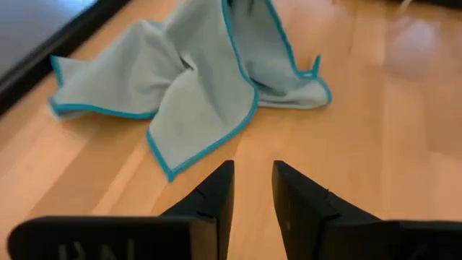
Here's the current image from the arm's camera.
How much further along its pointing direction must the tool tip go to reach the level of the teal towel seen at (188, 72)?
About 15.6 centimetres along the axis.
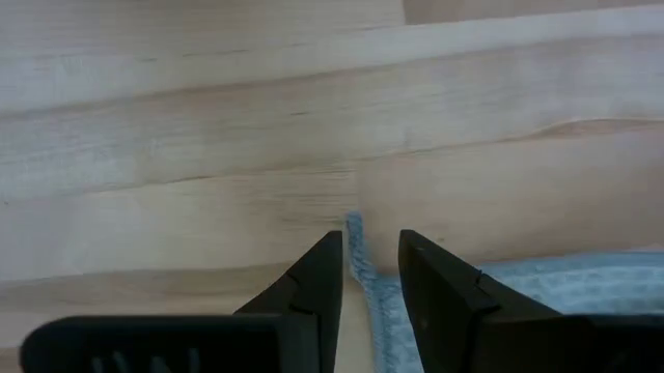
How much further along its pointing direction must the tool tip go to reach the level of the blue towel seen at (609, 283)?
About 1.3 centimetres along the axis.
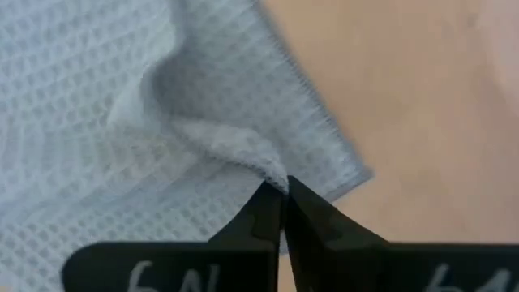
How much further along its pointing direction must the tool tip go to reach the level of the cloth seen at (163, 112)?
About 3.0 centimetres along the axis.
